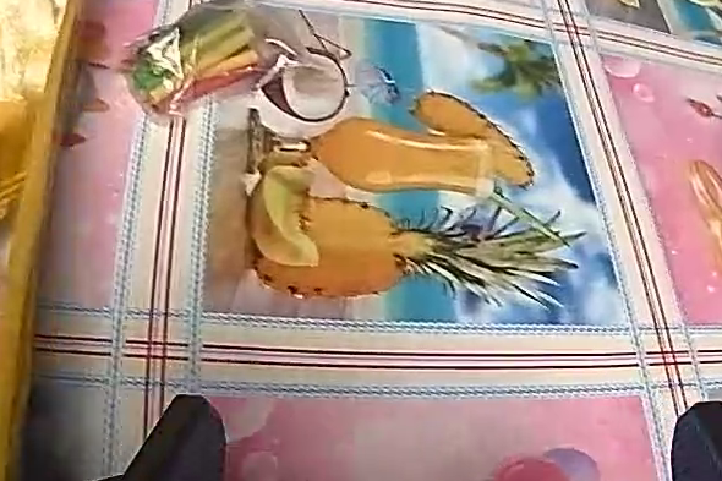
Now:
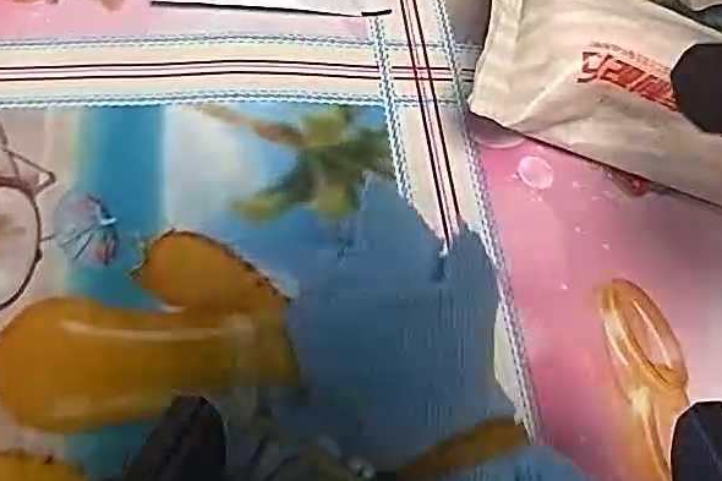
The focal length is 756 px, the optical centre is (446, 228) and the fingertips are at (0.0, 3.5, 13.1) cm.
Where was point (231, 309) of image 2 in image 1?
[474, 137]
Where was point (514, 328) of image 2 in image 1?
[639, 175]
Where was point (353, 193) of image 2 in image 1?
[538, 87]
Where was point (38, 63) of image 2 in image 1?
out of view
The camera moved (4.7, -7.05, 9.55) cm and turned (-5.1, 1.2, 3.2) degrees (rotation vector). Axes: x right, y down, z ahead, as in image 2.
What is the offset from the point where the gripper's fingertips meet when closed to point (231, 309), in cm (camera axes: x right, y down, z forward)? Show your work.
Match in image 1: (474, 137)
Lens distortion: small
Corrected for the turn = (474, 137) rotated by (5.1, -1.2, -3.2) degrees = (451, 67)
Shift in y = 67 - 309 = -242 px
Pixels from centre = 67 - 228 = -161 px
Depth = (focal length · move down - pixels from centre · move ahead) / shift = (756 · (-7.05) - (-161) · 9.55) / (-242) = (-5329.8 - (-1537.55)) / (-242) = -3792.25 / (-242) = 15.7 cm
Right of the camera = (x - centre x) · depth / focal length = (231 - 446) · 15.7 / 756 = -4.5 cm
Down from the camera = (y - centre y) · depth / focal length = (309 - 228) · 15.7 / 756 = 1.7 cm
Offset = (right, down, depth) - fingertips = (-4.5, 1.7, 15.7) - (0.0, 3.5, 13.1) = (-4.5, -1.8, 2.6) cm
If I closed now, would that point be between the fingertips? no
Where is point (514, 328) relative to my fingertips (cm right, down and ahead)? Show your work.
Match in image 1: (639, 175)
Lens distortion: small
Corrected for the turn = (639, 175) rotated by (5.1, -1.2, -3.2) degrees = (619, 97)
Shift in y = 97 - 328 = -231 px
Pixels from centre = 97 - 228 = -131 px
Depth = (focal length · move down - pixels from centre · move ahead) / shift = (756 · (-7.05) - (-131) · 9.55) / (-231) = (-5329.8 - (-1251.05)) / (-231) = -4078.75 / (-231) = 17.7 cm
Right of the camera = (x - centre x) · depth / focal length = (514 - 446) · 17.7 / 756 = 1.6 cm
Down from the camera = (y - centre y) · depth / focal length = (328 - 228) · 17.7 / 756 = 2.3 cm
Offset = (right, down, depth) - fingertips = (1.6, 2.3, 17.7) - (0.0, 3.5, 13.1) = (1.6, -1.2, 4.6) cm
If I closed now, would that point be between the fingertips? no
